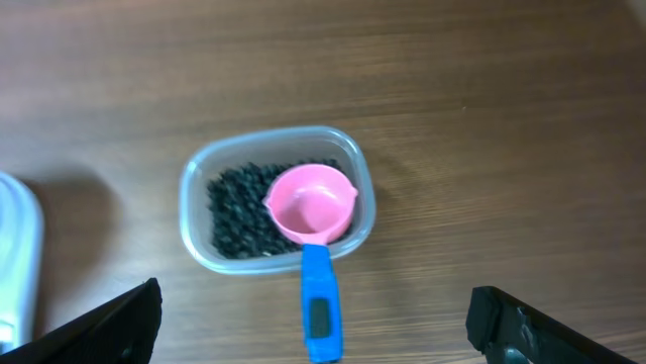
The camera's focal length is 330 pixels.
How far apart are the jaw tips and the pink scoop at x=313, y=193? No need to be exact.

22 cm

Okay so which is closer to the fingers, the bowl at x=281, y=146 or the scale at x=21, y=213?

the bowl

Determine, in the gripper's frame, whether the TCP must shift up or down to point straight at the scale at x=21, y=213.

down

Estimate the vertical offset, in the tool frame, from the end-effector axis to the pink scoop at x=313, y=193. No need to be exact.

7 cm down

